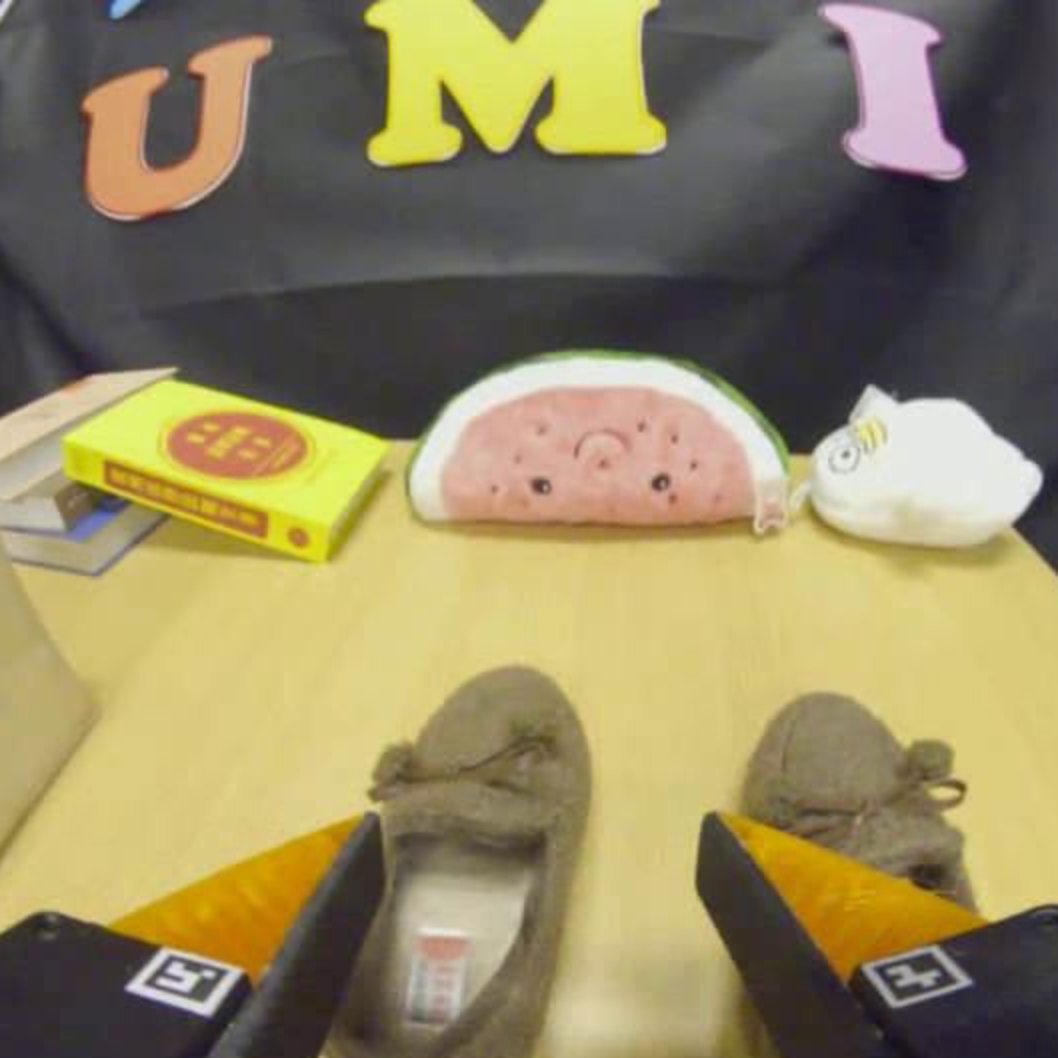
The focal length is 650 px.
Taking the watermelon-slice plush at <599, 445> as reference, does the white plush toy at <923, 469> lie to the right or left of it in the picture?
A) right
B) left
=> A
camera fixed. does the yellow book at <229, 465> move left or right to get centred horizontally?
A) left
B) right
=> B
